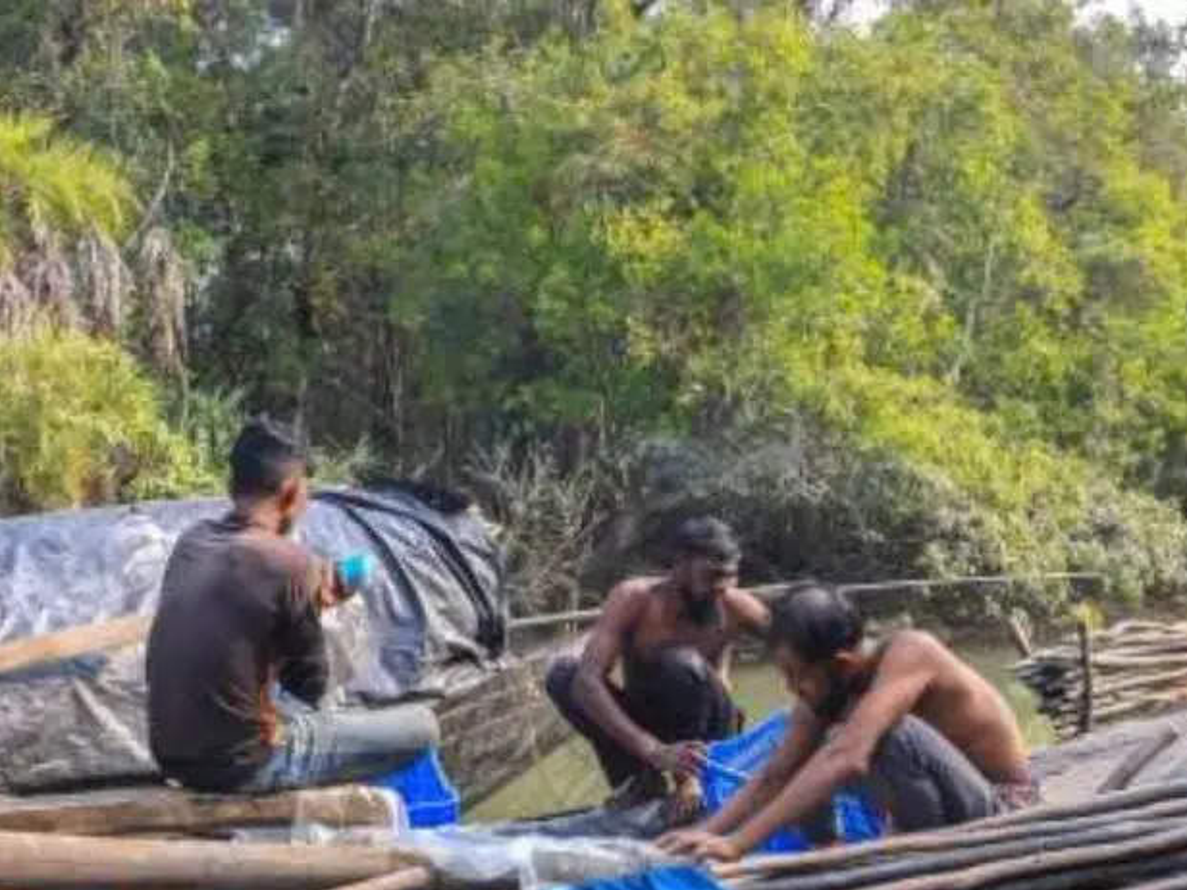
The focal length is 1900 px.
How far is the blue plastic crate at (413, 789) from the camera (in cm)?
611.7
